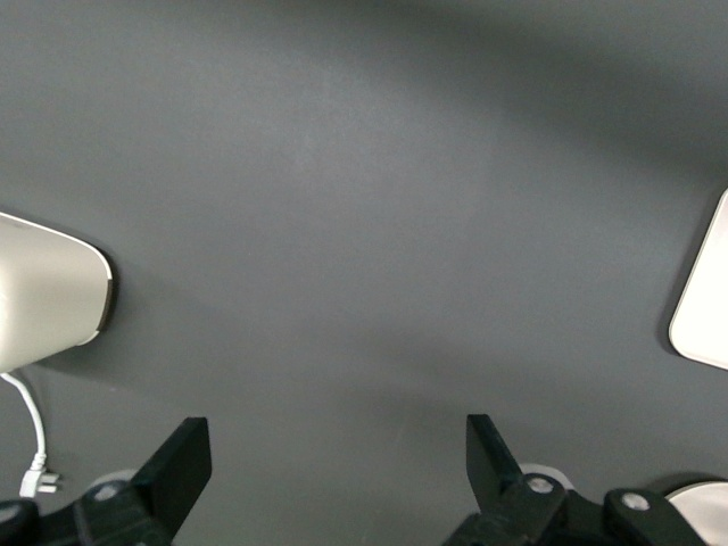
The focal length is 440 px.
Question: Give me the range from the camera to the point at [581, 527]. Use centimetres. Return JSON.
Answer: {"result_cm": 9.9}

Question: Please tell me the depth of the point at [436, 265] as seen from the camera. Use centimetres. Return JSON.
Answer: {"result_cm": 53.6}

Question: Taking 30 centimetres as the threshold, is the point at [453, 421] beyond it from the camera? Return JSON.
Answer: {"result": true}

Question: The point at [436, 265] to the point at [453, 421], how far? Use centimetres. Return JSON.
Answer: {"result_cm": 20.2}

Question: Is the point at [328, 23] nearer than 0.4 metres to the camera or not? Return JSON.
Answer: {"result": false}

